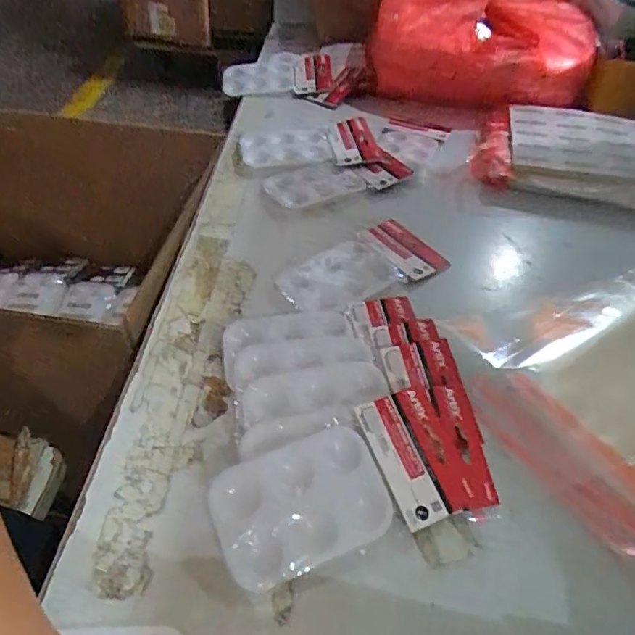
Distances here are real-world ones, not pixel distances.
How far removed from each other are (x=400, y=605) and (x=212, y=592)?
12.8cm

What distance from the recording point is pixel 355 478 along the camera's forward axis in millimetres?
395

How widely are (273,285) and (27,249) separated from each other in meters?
0.72

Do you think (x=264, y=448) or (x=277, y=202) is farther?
(x=277, y=202)

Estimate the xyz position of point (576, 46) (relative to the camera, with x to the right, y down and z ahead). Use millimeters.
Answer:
(410, -430, 836)

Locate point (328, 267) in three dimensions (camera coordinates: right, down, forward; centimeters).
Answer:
(1.1, -5.4, 57.4)

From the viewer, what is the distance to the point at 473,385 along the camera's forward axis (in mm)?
477

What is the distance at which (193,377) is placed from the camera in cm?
48.5

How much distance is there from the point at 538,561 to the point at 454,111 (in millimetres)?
701

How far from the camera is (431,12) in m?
0.79

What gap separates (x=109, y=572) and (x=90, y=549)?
0.02 m

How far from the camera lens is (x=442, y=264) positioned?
609 mm

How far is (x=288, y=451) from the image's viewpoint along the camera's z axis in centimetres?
39.9

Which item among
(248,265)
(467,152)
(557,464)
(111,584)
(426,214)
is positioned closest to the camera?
(111,584)

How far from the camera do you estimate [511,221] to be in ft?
2.18

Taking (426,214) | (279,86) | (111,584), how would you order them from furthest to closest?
(279,86)
(426,214)
(111,584)

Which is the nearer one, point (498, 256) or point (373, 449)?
point (373, 449)

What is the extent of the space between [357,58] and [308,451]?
78.9 cm

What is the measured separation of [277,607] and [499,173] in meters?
0.60

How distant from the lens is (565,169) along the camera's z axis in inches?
27.67

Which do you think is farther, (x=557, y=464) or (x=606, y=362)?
(x=606, y=362)

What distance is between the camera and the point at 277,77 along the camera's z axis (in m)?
0.88

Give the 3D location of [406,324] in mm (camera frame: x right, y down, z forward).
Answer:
(84, 7, 500)
